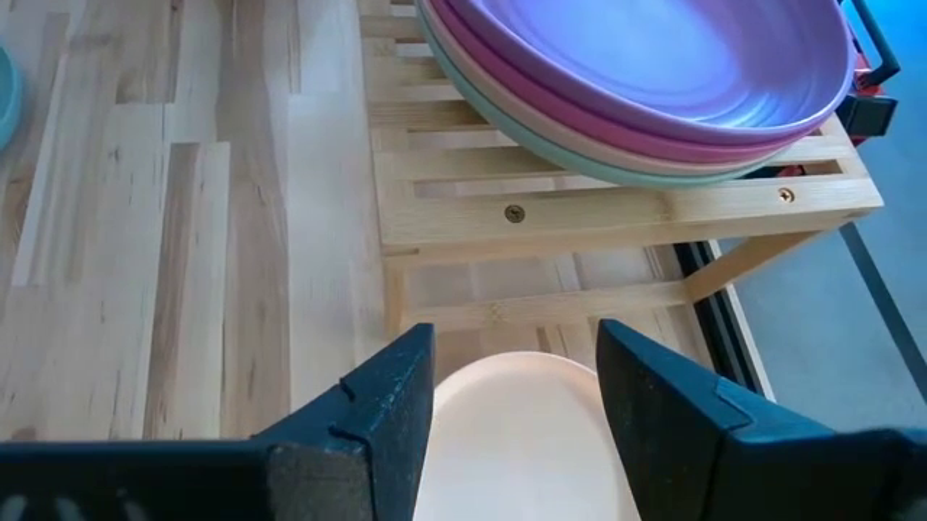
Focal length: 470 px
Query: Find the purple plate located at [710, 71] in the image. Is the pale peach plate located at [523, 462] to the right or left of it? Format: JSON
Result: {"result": "left"}
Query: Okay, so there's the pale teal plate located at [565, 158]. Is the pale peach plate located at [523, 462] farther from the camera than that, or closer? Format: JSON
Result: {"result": "farther"}
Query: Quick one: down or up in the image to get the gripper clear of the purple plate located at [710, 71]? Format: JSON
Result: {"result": "down"}
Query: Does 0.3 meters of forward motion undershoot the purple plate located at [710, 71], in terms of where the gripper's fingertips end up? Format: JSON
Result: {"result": false}
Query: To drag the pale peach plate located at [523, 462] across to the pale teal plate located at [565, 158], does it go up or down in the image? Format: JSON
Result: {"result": "up"}
